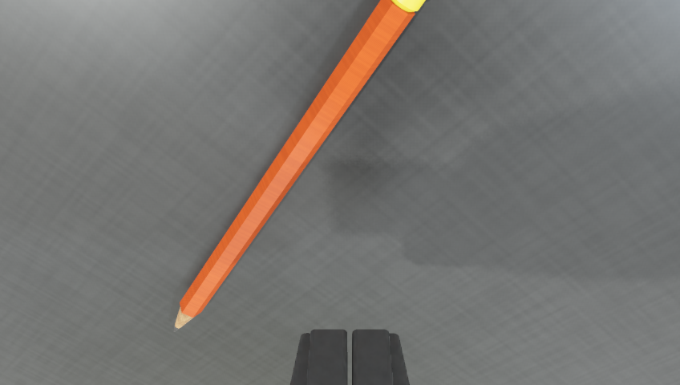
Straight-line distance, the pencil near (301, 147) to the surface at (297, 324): seven centimetres.
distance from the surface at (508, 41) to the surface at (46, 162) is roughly twelve centimetres
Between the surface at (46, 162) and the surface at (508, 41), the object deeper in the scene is the surface at (46, 162).
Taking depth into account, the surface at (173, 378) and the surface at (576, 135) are sixteen centimetres apart.
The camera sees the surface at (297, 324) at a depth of seventeen centimetres.
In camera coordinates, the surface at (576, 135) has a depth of twelve centimetres.
